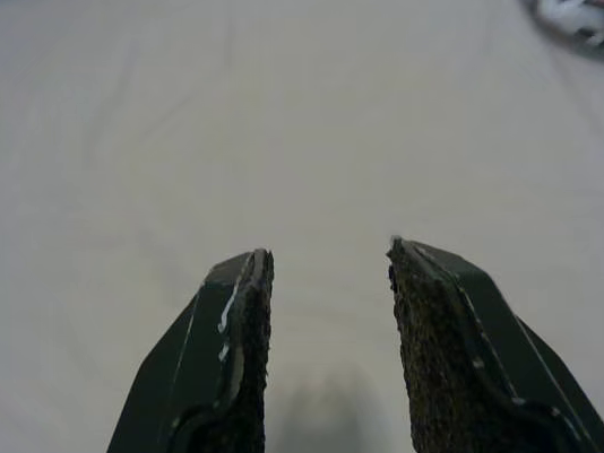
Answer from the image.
is the camera less than 70 centimetres away from the surface at (595, 51)
Reply YES or NO.
=> YES.
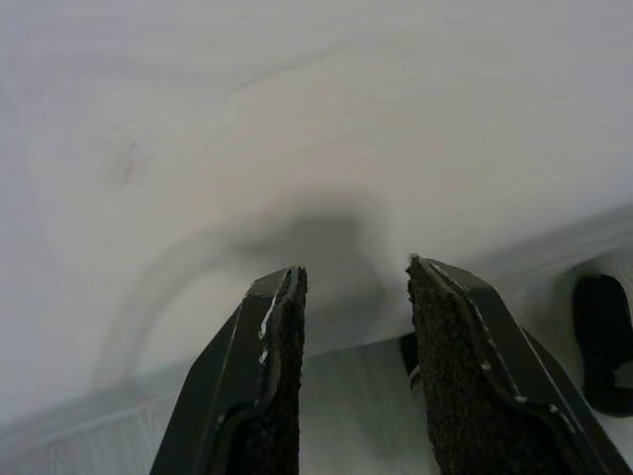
is the camera less than 39 centimetres away from the cream sheet near (296, 128)
Reply YES or NO.
=> YES.
